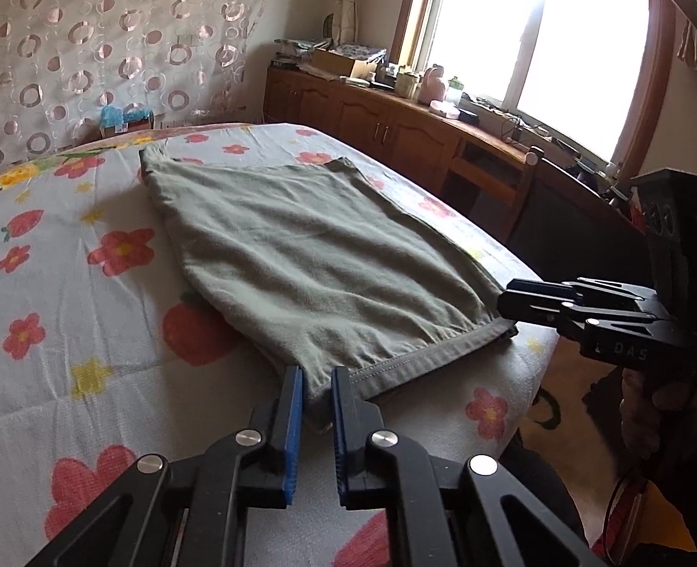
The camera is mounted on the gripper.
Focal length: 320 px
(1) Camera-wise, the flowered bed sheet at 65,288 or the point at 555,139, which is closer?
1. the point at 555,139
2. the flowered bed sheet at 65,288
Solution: 2
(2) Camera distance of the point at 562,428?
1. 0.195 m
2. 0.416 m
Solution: 2
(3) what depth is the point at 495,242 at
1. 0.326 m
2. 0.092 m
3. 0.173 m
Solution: 1
